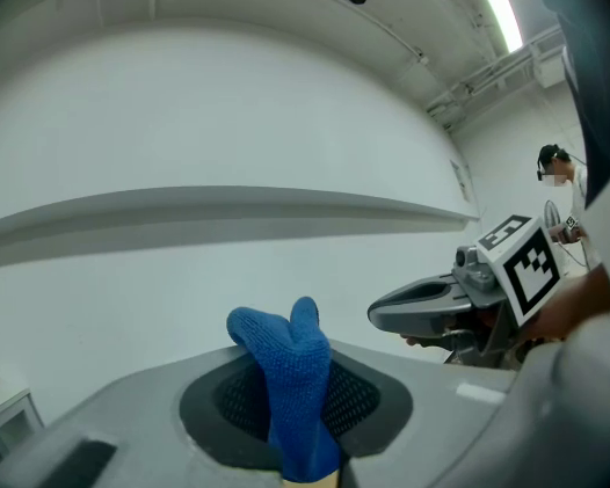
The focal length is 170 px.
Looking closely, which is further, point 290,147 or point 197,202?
point 290,147

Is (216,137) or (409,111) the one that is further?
(409,111)

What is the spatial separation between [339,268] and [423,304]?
672mm

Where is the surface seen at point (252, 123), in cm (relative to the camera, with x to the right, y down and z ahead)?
(-19.7, -47.6, 59.7)

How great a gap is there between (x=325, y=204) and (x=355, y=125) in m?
0.528

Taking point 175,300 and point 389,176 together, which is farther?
point 389,176

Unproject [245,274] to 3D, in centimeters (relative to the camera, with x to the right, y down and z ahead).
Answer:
(-22.1, 11.2, 62.0)

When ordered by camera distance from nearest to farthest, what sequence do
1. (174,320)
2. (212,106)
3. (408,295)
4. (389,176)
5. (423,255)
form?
(408,295) < (174,320) < (212,106) < (389,176) < (423,255)

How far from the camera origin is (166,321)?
1.519ft

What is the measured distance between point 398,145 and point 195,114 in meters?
1.211

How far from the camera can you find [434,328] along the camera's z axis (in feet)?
0.410

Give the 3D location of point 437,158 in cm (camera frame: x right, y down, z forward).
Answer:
(134.0, -87.4, 146.8)

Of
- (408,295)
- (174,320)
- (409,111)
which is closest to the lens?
(408,295)

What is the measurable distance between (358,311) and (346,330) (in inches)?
4.65

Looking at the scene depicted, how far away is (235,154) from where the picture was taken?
1.765ft

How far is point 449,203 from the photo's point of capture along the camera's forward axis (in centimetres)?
131.6

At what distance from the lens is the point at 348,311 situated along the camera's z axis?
0.786 metres

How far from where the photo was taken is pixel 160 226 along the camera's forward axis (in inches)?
20.23

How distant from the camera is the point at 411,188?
0.998 metres

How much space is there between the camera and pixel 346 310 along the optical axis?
783 mm

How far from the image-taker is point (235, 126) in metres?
0.563

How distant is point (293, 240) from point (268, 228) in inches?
4.65

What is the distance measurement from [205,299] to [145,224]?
14.07 inches
